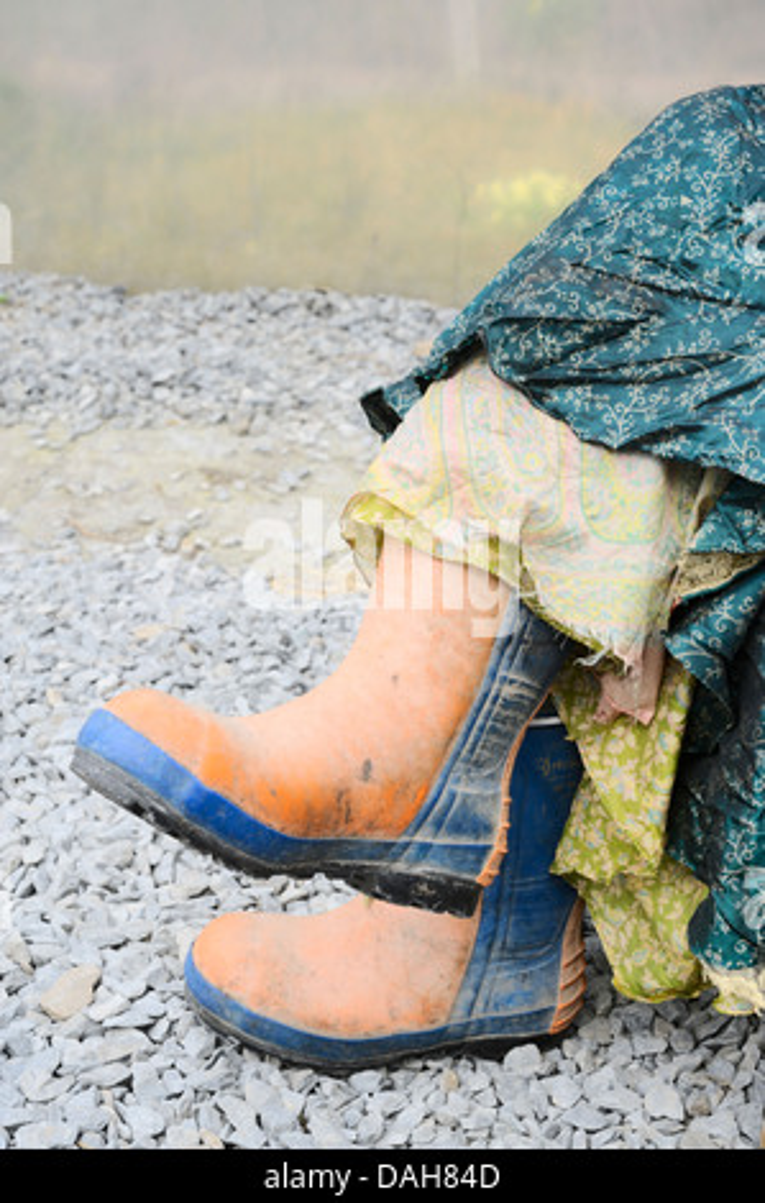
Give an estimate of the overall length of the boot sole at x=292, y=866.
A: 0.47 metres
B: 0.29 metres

B

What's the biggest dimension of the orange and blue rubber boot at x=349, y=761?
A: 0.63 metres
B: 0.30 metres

B

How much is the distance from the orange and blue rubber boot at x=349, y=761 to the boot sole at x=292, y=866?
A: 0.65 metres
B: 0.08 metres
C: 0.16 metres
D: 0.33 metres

B

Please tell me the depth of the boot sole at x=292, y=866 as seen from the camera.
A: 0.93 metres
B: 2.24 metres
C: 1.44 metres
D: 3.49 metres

C

